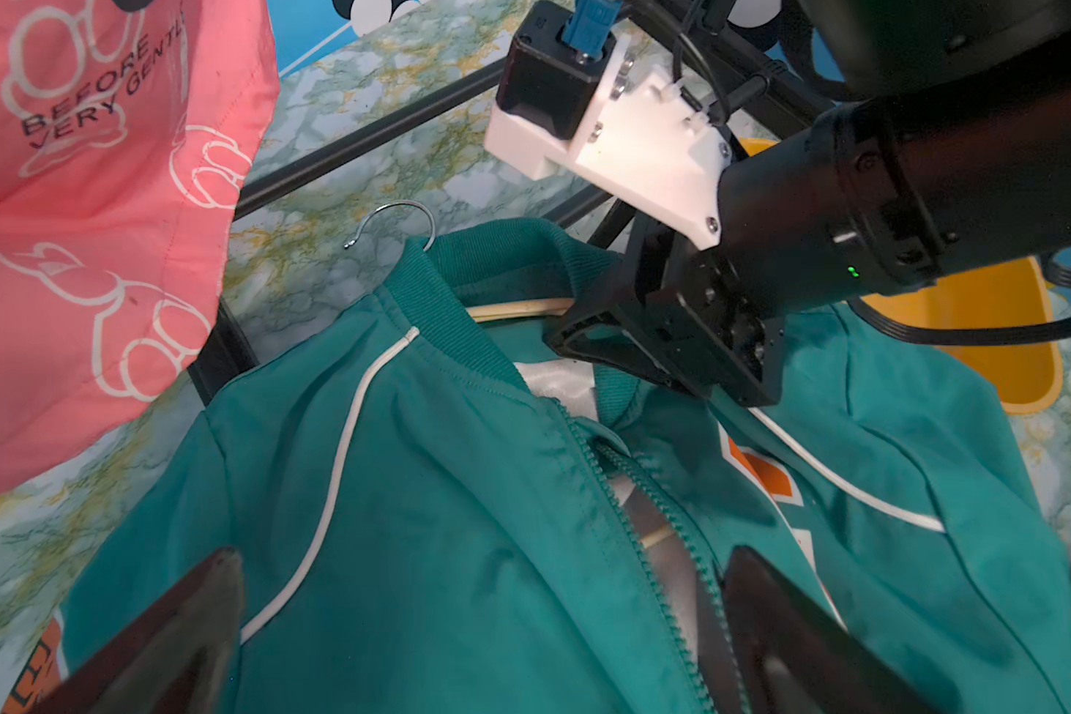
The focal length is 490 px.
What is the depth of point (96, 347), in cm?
16.1
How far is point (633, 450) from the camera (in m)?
0.226
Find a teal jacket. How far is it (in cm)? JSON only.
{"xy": [476, 630], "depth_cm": 16.4}
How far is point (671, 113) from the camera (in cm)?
17.4
